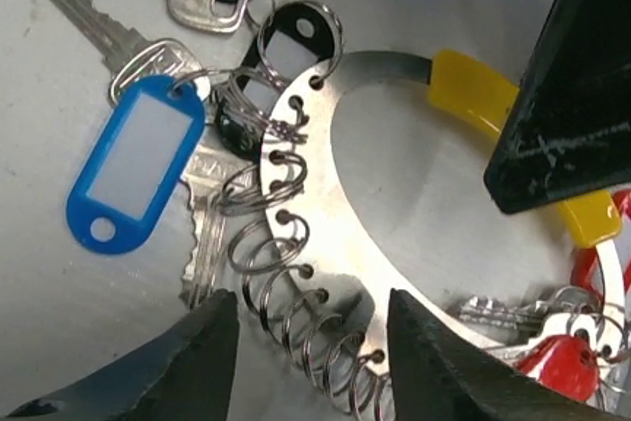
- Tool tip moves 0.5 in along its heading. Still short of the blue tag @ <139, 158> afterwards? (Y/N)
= Y.
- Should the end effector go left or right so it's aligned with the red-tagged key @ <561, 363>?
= right
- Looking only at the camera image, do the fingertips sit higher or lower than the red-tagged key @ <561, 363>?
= Higher.
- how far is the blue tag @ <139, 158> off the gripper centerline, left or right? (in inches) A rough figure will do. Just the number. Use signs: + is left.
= 2
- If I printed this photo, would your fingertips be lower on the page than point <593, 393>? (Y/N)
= N.
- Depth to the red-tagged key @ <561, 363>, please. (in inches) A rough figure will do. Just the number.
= 7
